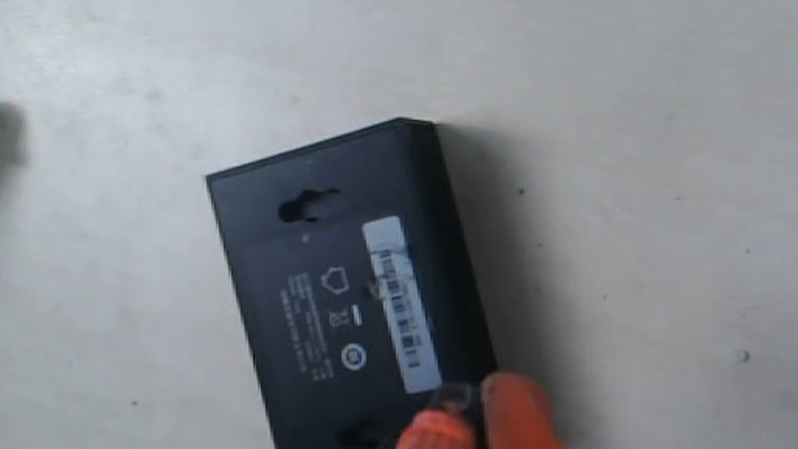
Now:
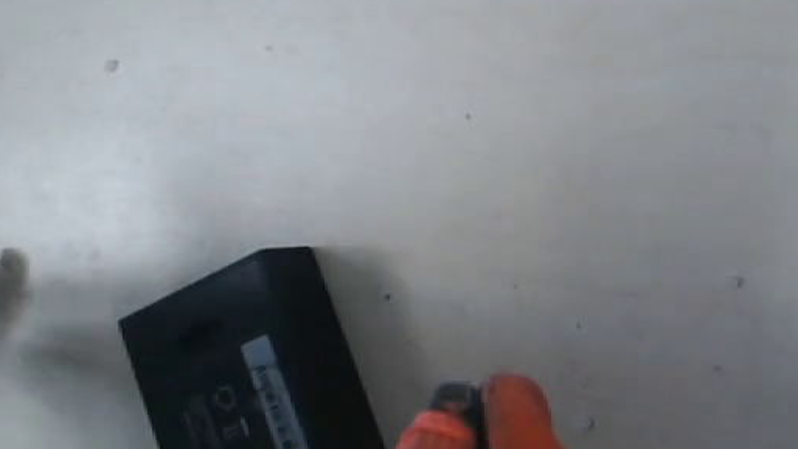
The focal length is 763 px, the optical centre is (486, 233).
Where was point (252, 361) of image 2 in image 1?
[374, 243]
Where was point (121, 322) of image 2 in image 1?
[209, 178]
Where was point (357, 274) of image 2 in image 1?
[487, 161]
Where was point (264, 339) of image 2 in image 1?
[393, 220]
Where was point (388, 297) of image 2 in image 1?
[521, 192]
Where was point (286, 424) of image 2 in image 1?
[409, 318]
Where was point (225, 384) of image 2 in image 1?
[337, 266]
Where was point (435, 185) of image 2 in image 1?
[598, 71]
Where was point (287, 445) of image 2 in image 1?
[408, 340]
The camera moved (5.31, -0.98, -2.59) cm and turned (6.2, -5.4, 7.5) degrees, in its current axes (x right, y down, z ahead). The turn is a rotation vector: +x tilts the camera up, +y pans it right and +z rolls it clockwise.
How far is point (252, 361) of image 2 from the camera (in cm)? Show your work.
In image 1: (374, 243)
Lens distortion: small
Corrected for the turn = (374, 243) rotated by (-6.2, 5.4, -7.5) degrees = (454, 335)
Shift in x = 454 - 252 = 202 px
Pixels from centre = 454 - 486 = -32 px
Depth = (focal length · move right - pixels from centre · move ahead) / shift = (763 · 5.31 - (-32) · (-2.59)) / 202 = (4051.53 - 82.88) / 202 = 3968.65 / 202 = 19.6 cm
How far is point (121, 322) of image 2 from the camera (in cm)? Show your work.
In image 1: (209, 178)
Lens distortion: small
Corrected for the turn = (209, 178) rotated by (-6.2, 5.4, -7.5) degrees = (288, 292)
Shift in x = 288 - 121 = 167 px
Pixels from centre = 288 - 486 = -198 px
Depth = (focal length · move right - pixels from centre · move ahead) / shift = (763 · 5.31 - (-198) · (-2.59)) / 167 = (4051.53 - 512.82) / 167 = 3538.71 / 167 = 21.2 cm
